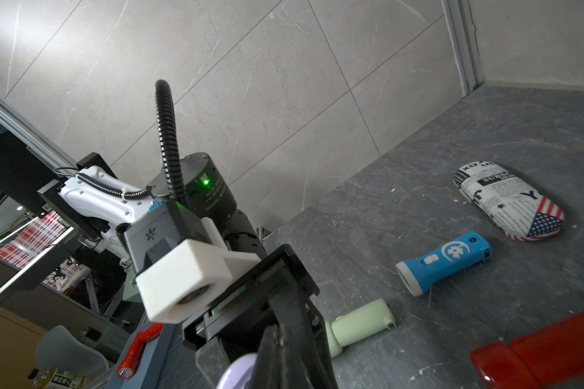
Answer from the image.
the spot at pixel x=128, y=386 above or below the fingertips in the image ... below
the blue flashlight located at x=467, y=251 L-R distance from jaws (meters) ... 0.247 right
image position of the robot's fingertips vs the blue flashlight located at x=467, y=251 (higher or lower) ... lower
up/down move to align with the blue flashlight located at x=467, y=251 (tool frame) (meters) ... 0.101 down
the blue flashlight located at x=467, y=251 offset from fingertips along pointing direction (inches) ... 7.5
